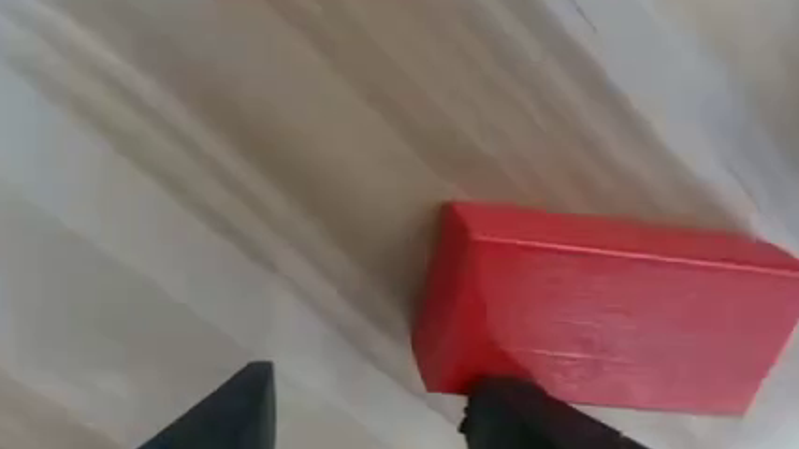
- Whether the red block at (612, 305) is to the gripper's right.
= yes
